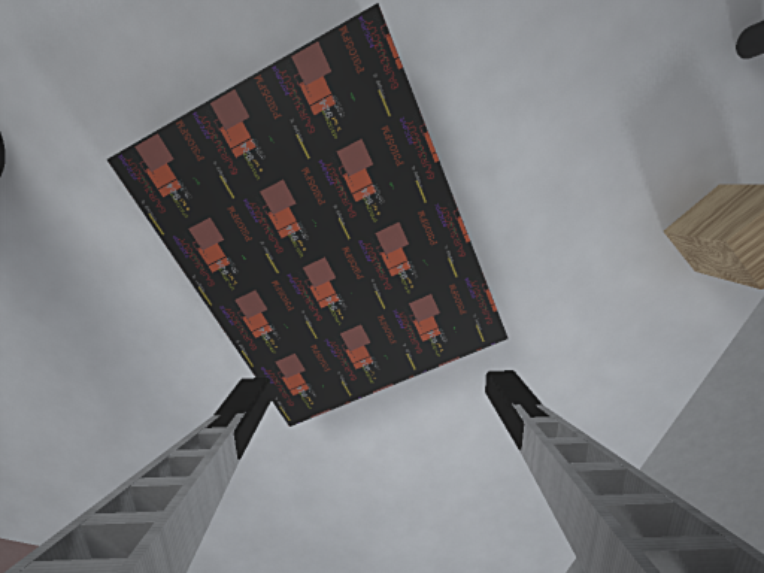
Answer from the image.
[request] Estimate the straight-line distance from the gripper tips to the box at (318, 223). No need to be exact. Tell me briefly.
[reply] Around 16 cm to the box at (318, 223).
[request] The cube at (724, 235) — how much sideways and how much up or down to line up? No need to be exact. Answer in a sentence.
[reply] Shift it 26 cm to the right and 4 cm up.
[request] How far must you still advance to be level with the cube at (724, 235)? No need to be exact. Answer in a sentence.
[reply] The cube at (724, 235) is 14 cm ahead.
[request] Would the gripper still be short of point (499, 208) after advancing 12 cm in the direction it points?
[reply] Yes.
[request] Estimate the distance between the fingertips and point (570, 261). No need to be exact. Answer in a sentence.
[reply] I'd put it at 26 cm.
